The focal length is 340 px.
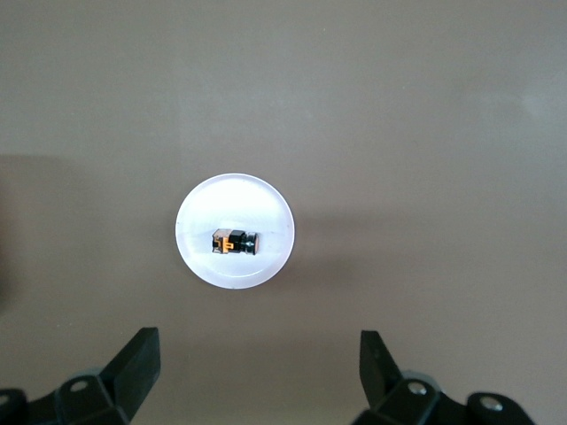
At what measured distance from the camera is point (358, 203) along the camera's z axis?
0.555 m

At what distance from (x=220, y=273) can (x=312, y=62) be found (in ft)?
1.180

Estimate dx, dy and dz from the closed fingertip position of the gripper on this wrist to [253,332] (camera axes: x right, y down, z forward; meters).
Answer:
(-0.043, 0.141, 0.418)

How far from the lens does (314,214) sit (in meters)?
0.555

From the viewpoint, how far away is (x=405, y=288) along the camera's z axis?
22.89 inches

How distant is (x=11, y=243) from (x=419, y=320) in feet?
2.245

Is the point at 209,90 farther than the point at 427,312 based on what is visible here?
No

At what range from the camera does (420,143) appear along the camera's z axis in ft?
1.783

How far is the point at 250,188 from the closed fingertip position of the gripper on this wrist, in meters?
0.392

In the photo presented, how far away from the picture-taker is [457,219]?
0.566m

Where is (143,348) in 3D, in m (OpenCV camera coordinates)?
(-0.055, 0.052, 0.132)

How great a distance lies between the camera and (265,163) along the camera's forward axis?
538mm

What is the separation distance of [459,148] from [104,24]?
1.873 feet

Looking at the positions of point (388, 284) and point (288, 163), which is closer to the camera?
point (288, 163)

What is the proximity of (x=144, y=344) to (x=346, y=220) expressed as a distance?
17.86 inches

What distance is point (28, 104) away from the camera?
1.664ft

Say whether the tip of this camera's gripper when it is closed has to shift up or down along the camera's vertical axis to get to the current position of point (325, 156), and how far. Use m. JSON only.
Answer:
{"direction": "up", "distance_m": 0.151}

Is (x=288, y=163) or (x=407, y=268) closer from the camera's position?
(x=288, y=163)

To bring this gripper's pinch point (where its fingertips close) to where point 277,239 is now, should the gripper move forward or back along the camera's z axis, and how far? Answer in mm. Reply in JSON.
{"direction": "forward", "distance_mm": 392}

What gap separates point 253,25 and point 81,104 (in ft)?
0.929

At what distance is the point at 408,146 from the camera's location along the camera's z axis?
54.3 centimetres

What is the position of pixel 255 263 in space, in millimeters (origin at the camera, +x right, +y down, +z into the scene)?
(-49, 80, 560)

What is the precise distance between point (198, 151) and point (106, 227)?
7.51 inches

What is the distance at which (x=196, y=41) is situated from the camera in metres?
0.504

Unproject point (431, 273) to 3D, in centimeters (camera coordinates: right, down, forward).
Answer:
(24.8, 10.0, 57.9)
